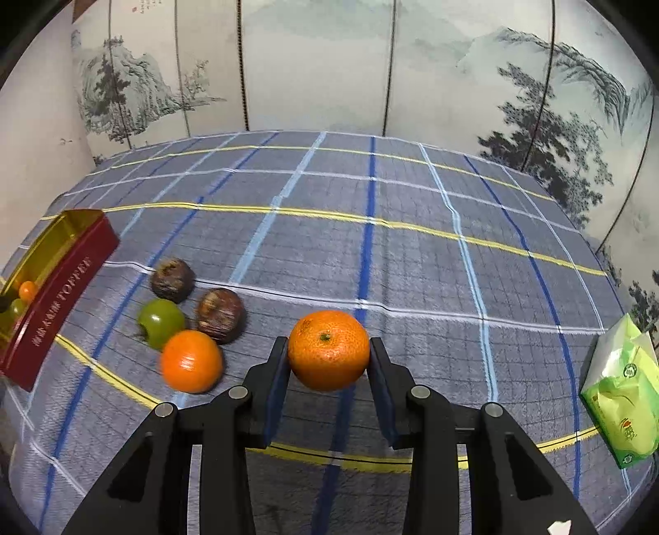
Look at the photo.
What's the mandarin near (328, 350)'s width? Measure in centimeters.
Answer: roughly 3.6 centimeters
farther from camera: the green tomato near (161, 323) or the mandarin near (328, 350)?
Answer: the green tomato
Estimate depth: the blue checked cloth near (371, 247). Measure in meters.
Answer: roughly 0.231 meters
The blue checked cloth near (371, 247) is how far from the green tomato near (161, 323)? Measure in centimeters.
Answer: roughly 18.5 centimeters
